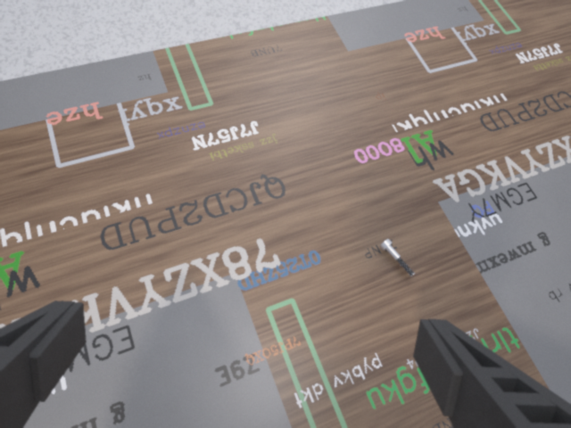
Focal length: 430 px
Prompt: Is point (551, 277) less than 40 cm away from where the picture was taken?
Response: Yes.

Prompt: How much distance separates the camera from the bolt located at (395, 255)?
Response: 19.6 cm.

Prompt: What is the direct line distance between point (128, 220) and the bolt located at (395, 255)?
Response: 12.2 cm.

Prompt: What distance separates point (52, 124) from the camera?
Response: 21.0 cm.

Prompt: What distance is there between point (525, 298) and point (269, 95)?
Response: 16.2 cm.

